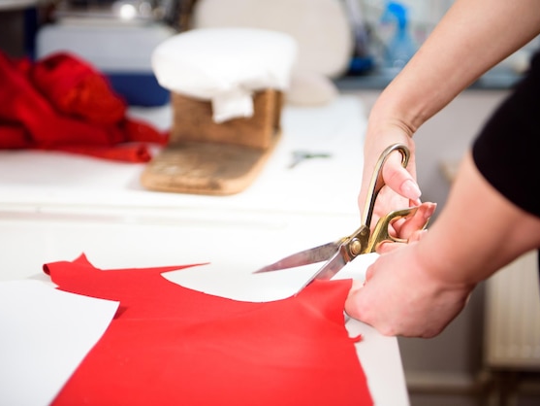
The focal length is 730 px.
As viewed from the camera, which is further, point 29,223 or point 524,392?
point 524,392

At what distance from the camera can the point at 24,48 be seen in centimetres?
169

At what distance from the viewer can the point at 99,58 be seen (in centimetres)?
165

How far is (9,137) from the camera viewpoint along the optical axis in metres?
1.19

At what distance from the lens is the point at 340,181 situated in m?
1.05

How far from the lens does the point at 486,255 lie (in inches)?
19.0

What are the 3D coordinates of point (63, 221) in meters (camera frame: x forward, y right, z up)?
(0.91, -0.26, -0.02)

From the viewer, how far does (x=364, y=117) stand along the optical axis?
4.94 ft

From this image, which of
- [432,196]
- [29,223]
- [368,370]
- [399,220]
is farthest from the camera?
[432,196]

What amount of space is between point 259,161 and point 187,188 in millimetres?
149

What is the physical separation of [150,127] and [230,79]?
258 millimetres

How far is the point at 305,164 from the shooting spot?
1.15m

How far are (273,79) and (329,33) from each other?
762mm

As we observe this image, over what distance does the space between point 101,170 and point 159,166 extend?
12 centimetres

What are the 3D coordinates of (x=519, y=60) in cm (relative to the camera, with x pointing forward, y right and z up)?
(200, 69, 39)

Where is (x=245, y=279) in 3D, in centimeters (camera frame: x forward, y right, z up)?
(75, -3, -8)

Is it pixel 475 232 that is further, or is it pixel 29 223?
pixel 29 223

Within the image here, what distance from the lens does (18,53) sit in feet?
5.62

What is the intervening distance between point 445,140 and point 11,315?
1500mm

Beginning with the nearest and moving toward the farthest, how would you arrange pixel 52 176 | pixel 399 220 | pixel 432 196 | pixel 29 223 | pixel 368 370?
pixel 368 370 < pixel 399 220 < pixel 29 223 < pixel 52 176 < pixel 432 196

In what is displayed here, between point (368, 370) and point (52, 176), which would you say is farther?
point (52, 176)

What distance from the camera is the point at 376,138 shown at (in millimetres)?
825

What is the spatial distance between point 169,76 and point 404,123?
415 millimetres
